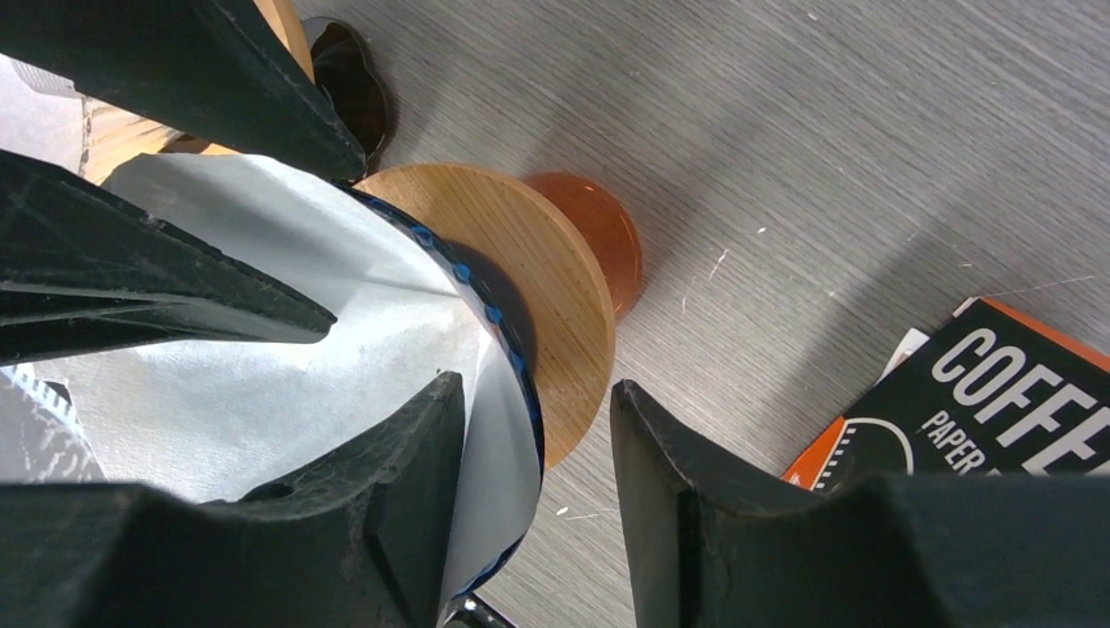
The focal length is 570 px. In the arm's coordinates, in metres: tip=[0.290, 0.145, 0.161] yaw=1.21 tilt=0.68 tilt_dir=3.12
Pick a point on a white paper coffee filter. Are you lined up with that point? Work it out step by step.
White paper coffee filter: at (210, 415)
Spot straight below the gripper: (545, 378)
Gap right in the image ≈ -0.072 m
Gap up in the image ≈ -0.002 m
Image right, in the arm's axes = (cos(yaw), sin(yaw)) = (cos(1.21), sin(1.21)) = (0.353, 0.936)
Image up, in the arm's axes = (-sin(yaw), cos(yaw)) = (-0.936, 0.353)
Move = gap right × image right + gap up × image up = -0.072 × (0.353, 0.936) + (-0.002) × (-0.936, 0.353) = (-0.024, -0.068) m
Target = tip + move = (0.290, 0.145) + (-0.024, -0.068) = (0.266, 0.077) m
Length of the move = √((-0.024)² + (-0.068)²) = 0.072 m
Lined up (within 0.02 m)? 0.072 ≥ 0.02, so no
